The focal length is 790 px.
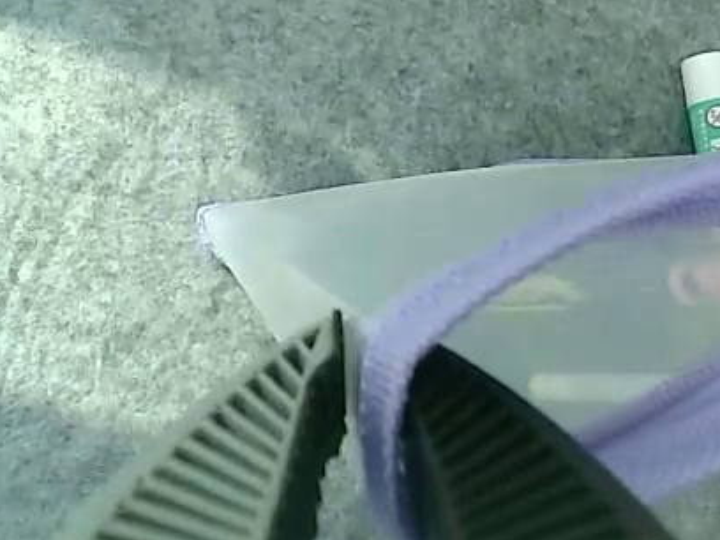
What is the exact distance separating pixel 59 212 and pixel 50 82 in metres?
0.049

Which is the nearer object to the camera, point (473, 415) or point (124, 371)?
point (473, 415)

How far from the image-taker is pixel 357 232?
28.8 centimetres

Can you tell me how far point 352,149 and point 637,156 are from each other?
0.125 metres

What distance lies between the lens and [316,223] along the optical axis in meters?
0.295

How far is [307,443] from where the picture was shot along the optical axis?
105 millimetres

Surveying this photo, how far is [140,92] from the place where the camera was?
0.990 ft

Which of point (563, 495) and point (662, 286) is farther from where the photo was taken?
point (662, 286)

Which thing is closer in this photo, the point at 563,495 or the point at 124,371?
the point at 563,495

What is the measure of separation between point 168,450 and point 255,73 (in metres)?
0.233

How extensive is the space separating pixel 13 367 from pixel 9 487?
0.039 metres

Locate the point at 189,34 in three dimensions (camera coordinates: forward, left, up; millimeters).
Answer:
(308, 66, 91)

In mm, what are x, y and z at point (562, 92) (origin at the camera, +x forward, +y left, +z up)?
(332, -86, 76)

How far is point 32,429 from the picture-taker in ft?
0.937

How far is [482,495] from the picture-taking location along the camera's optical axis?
9.2 centimetres

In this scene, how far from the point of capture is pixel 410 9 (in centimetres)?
32.4

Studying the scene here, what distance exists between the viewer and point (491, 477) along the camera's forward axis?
0.094 metres
